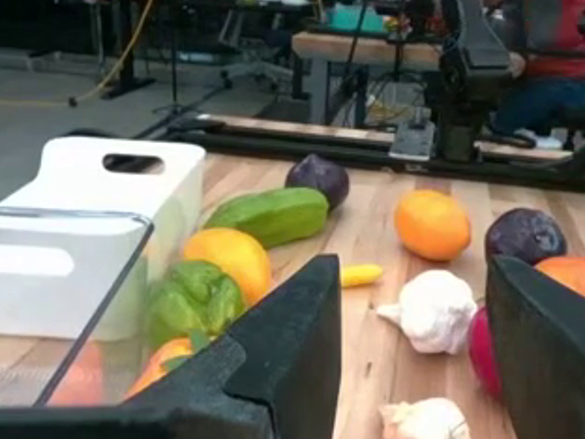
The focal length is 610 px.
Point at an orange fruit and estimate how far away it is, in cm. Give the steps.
Position in the image: (434, 229)
Opposite edges: (394, 225), (469, 225)
Size in the image = 469 - 394 = 75 px
Physical size ≈ 6.6 cm
Depth = focal length · physical size / size in the image = 610 · 6.6 / 75 = 53.7 cm
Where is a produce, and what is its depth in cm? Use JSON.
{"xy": [424, 428], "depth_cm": 29.6}
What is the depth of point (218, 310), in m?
0.352
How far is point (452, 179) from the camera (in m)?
0.763
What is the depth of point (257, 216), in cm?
53.0
